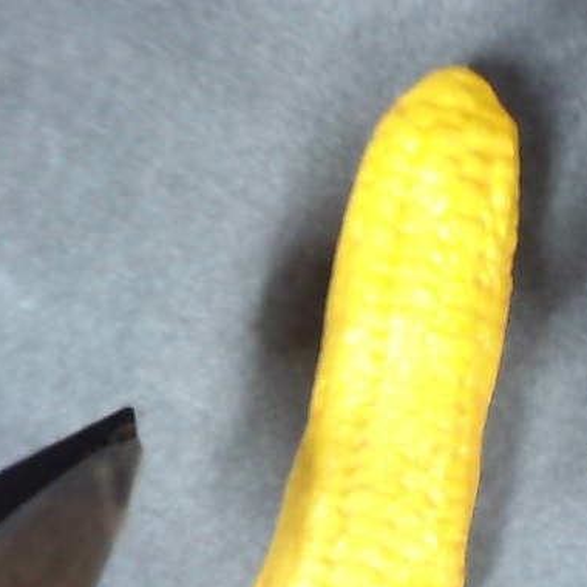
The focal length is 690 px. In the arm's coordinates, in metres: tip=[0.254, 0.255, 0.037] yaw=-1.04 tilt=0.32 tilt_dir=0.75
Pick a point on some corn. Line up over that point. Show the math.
Corn: at (371, 533)
Going straight down, the gripper lands at: (374, 427)
Gap right in the picture ≈ 0.001 m
Gap up in the picture ≈ -0.017 m
Picture right, in the arm's axes = (cos(yaw), sin(yaw)) = (cos(-1.04), sin(-1.04)) = (0.506, -0.862)
Picture up, in the arm's axes = (-sin(yaw), cos(yaw)) = (0.862, 0.506)
Move = gap right × picture right + gap up × picture up = 0.001 × (0.506, -0.862) + (-0.017) × (0.862, 0.506) = (-0.014, -0.009) m
New position = tip + move = (0.254, 0.255) + (-0.014, -0.009) = (0.240, 0.246) m
Length of the move = √((-0.014)² + (-0.009)²) = 0.017 m
Already lined up (within 0.02 m)? 0.017 < 0.02, so yes
